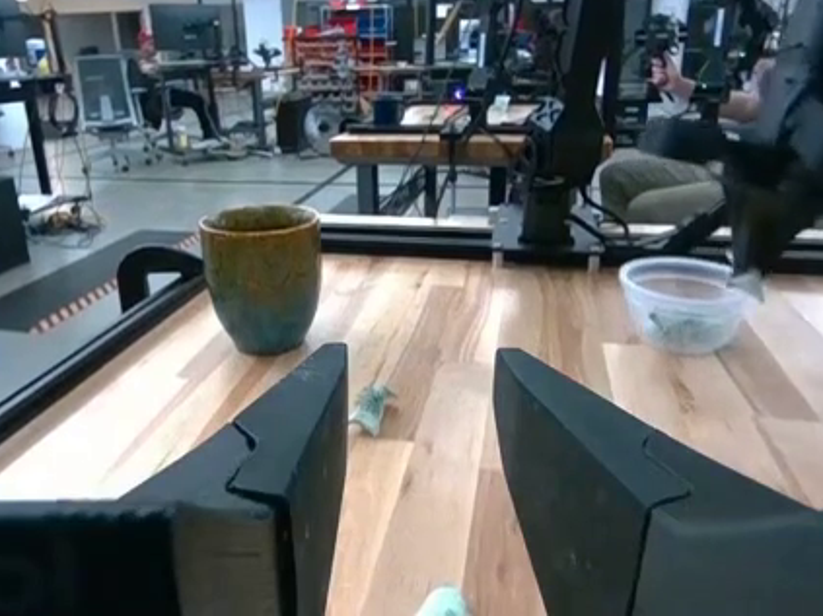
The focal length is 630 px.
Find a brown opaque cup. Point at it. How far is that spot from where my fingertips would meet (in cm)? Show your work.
Where the fingertips would meet: pixel (430, 381), depth: about 11.0 cm
Brown opaque cup: pixel (261, 238), depth: about 49.6 cm
Forward = object depth - fingertip depth = 49.6 - 11.0 = 38.6 cm
Right of the fingertips: about -9.7 cm
Down from the fingertips: about -4.5 cm
Total distance = sqrt(forward^2 + right^2 + down^2) = sqrt(38.6^2 + (-9.7)^2 + (-4.5)^2) = 40.1 cm
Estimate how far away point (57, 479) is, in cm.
40.0
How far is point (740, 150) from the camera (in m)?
0.412
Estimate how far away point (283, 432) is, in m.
0.074
